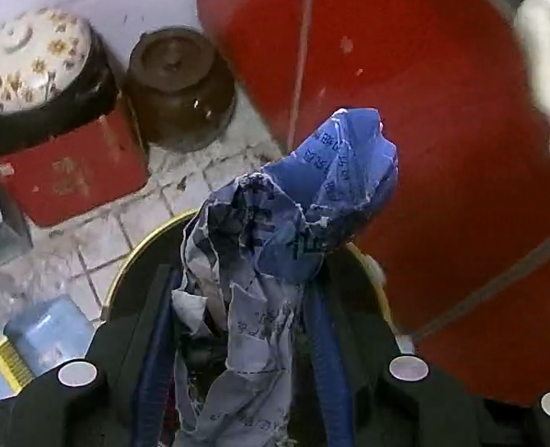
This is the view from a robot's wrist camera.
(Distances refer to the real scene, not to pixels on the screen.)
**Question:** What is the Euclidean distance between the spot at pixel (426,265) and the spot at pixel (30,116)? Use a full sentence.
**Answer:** A string stretched from the spot at pixel (426,265) to the spot at pixel (30,116) would measure 62.5 cm.

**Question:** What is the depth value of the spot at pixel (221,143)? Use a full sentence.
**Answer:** The range from the camera to the spot at pixel (221,143) is 106.1 cm.

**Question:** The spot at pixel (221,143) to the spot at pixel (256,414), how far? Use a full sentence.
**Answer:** The spot at pixel (221,143) and the spot at pixel (256,414) are 98.2 cm apart.

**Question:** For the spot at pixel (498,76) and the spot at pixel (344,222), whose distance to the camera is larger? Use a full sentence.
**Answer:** Seen from the camera, of the spot at pixel (498,76) and the spot at pixel (344,222) the further one is the spot at pixel (498,76).

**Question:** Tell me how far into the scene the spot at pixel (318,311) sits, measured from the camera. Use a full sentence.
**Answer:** From where the picture was taken, the spot at pixel (318,311) is about 10.2 cm away.

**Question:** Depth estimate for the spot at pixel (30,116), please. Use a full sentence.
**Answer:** Along the camera's viewing axis, the spot at pixel (30,116) is 71.8 cm out.

